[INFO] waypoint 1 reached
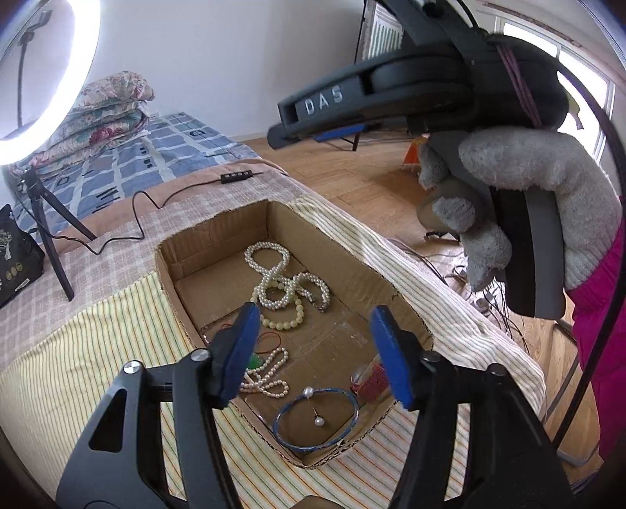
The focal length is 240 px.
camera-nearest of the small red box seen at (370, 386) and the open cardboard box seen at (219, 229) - the small red box
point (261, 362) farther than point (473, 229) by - 11 cm
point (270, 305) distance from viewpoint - 25 cm
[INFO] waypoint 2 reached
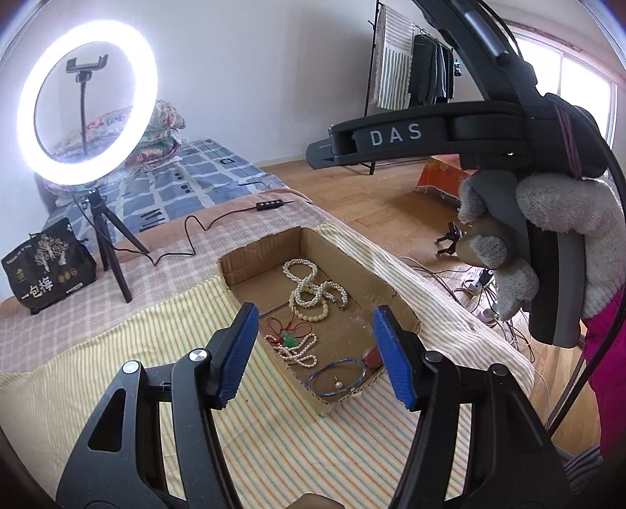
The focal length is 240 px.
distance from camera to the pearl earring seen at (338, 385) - 25 cm
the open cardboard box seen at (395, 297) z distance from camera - 31 cm
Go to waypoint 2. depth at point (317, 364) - 28 cm
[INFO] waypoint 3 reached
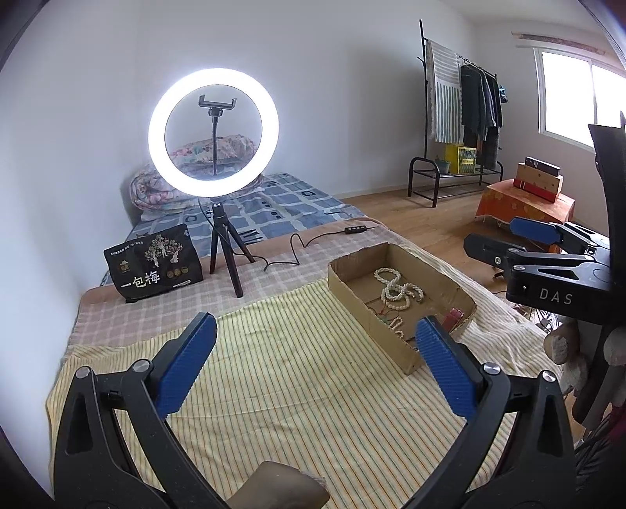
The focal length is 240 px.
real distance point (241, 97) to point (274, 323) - 43 cm
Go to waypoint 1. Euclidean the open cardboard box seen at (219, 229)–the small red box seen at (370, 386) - 24 cm
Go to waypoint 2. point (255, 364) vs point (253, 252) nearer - point (255, 364)
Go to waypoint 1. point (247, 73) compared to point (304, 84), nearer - point (247, 73)
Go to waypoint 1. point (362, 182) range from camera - 129 cm
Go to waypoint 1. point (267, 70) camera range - 135 cm
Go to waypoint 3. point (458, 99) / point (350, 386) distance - 241 cm
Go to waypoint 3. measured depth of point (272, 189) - 133 cm
